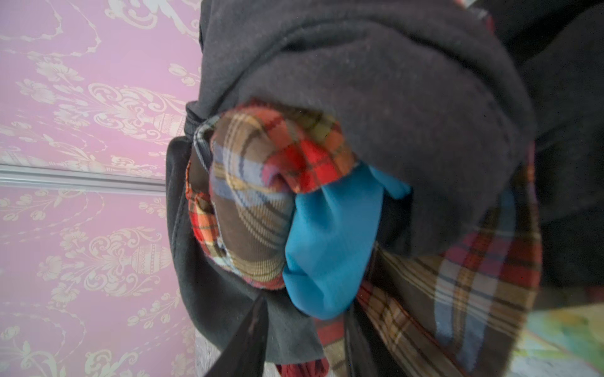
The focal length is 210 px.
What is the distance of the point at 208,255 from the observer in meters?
0.143

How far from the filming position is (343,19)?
0.202 feet

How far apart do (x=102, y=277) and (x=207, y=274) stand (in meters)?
0.620

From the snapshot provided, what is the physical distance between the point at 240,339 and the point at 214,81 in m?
0.105

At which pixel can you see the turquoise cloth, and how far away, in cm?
(329, 241), 7.3 cm

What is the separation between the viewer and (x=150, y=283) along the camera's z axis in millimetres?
609

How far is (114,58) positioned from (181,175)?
28.0 centimetres

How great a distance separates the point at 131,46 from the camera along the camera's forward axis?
287 millimetres

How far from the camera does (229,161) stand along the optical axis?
69mm

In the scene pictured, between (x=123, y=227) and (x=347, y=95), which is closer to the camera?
(x=347, y=95)

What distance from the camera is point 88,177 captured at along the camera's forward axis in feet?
1.889

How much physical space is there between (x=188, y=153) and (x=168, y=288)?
648 mm

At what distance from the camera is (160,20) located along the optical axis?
26.4cm

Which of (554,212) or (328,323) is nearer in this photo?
(554,212)

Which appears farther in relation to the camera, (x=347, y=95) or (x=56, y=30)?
(x=56, y=30)

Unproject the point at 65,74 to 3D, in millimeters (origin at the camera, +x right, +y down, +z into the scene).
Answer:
(-350, -150, 312)

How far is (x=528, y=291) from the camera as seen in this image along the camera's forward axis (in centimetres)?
7.8

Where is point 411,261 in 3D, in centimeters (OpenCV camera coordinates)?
(5.9, 3.9, 11.5)
